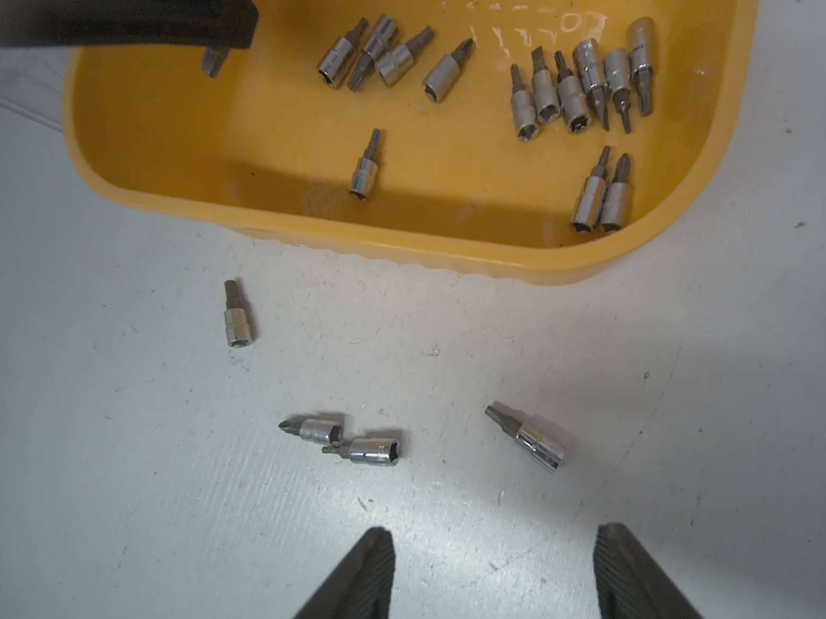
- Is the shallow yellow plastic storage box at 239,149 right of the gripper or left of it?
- Left.
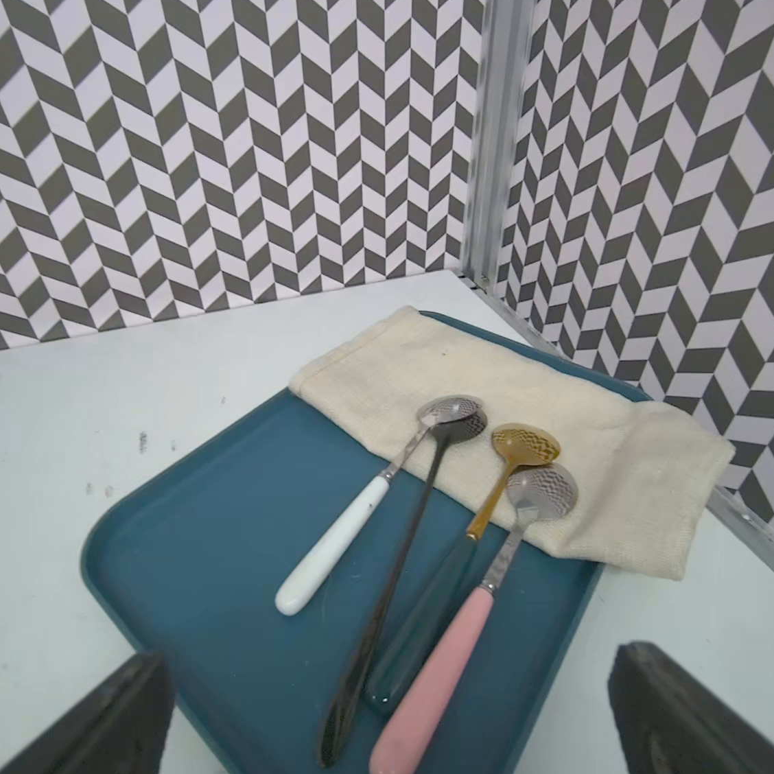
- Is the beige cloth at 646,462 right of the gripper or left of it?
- Right.
